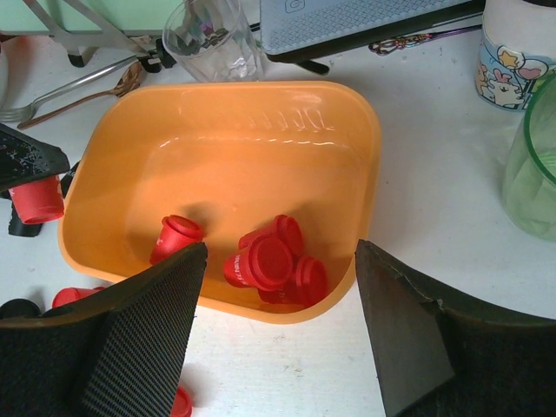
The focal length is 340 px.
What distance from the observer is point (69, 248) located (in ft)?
0.863

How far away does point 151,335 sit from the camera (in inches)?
3.61

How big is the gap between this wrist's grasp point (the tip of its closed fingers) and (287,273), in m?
0.080

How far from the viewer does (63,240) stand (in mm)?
265

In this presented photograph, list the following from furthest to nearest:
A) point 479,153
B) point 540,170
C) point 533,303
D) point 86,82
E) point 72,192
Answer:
point 86,82, point 72,192, point 479,153, point 533,303, point 540,170

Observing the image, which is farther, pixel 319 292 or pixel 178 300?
pixel 319 292

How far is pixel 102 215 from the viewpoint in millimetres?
304

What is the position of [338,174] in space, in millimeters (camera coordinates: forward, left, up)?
(281, -47, 30)

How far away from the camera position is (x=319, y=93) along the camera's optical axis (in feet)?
0.787

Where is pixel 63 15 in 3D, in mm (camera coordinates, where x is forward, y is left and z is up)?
(373, 239, 216)

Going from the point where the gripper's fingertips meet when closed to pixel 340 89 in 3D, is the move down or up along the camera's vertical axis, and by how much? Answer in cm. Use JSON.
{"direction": "up", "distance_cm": 10.0}

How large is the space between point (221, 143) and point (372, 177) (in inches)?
6.71

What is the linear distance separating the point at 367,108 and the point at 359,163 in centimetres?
6.6

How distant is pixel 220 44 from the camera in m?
0.269

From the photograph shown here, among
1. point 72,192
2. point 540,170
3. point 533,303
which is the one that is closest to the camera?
point 540,170

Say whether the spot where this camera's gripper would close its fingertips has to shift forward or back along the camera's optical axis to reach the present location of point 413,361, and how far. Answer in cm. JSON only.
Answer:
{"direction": "back", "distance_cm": 6.4}

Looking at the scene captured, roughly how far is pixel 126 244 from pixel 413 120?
27.7 centimetres

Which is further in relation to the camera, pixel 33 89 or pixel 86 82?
pixel 33 89

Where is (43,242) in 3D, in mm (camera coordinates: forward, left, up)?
(363, 254, -35)

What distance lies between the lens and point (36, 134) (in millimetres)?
430

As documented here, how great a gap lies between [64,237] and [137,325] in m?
0.228

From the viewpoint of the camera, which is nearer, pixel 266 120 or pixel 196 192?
pixel 266 120

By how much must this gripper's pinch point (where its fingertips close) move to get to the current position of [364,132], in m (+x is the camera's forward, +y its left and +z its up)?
(0.086, -0.064, 0.072)

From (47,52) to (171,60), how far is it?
240 millimetres

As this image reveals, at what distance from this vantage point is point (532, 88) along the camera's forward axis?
8.73 inches

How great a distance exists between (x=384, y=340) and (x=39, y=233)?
396mm

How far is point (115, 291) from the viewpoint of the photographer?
9.2 centimetres
